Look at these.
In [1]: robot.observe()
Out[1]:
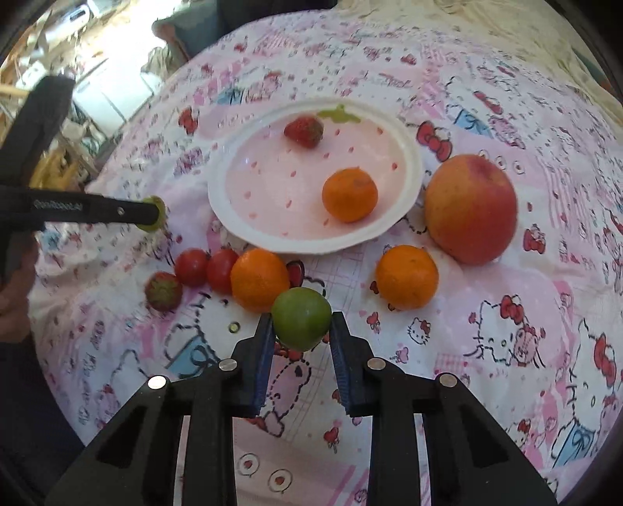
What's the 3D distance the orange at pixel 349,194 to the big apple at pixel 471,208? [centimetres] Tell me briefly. approx 9 cm
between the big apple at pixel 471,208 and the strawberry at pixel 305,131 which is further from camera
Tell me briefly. That would be the strawberry.
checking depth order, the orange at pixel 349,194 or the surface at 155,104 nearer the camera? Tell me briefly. Closer: the orange at pixel 349,194
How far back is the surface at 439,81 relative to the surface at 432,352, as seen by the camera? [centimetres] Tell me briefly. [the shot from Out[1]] Around 9 cm deeper.
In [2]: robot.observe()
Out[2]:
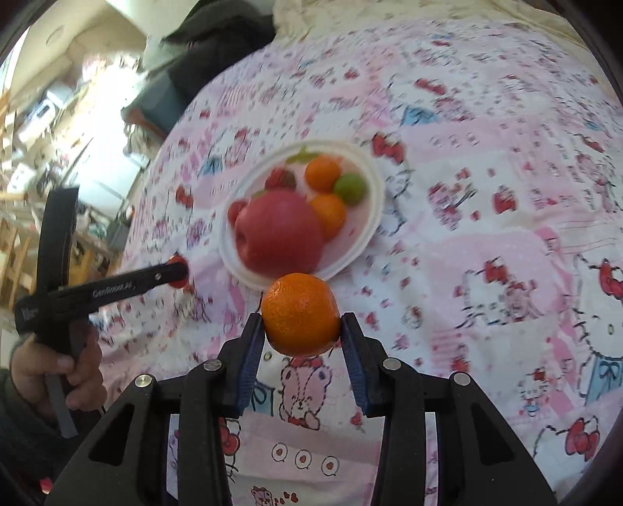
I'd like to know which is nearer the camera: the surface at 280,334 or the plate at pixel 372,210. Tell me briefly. The surface at 280,334, I think.
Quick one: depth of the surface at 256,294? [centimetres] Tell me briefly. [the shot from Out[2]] Somewhere near 25 cm.
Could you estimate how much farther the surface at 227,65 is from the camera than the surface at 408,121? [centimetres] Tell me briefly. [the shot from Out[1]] 11 cm, approximately.
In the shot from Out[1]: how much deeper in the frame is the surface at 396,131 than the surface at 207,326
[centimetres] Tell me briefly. Around 4 cm, I think.
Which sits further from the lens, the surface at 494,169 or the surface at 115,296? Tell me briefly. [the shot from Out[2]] The surface at 494,169, it's more distant.
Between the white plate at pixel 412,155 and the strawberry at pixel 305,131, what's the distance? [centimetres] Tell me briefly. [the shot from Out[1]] ~11 cm
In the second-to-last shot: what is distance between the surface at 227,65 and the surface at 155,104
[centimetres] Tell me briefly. About 15 cm.
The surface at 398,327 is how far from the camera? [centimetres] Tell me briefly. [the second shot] About 17 cm.
